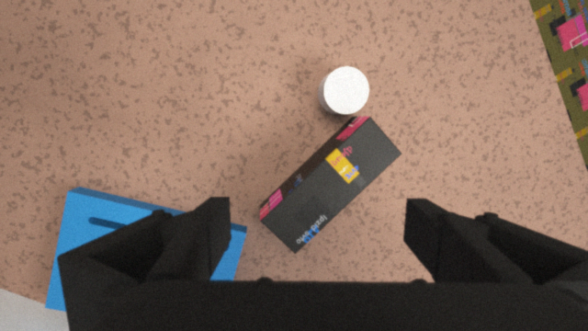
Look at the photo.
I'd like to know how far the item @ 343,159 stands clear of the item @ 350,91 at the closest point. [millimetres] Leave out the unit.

5

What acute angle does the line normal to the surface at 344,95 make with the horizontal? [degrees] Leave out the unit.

90

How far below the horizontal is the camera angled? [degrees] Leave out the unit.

78

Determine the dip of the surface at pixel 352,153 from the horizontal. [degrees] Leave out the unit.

0

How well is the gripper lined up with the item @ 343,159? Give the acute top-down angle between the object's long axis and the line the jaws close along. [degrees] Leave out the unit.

44

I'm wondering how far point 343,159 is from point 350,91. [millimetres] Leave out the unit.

49

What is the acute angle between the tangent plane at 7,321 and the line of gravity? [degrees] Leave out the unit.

0

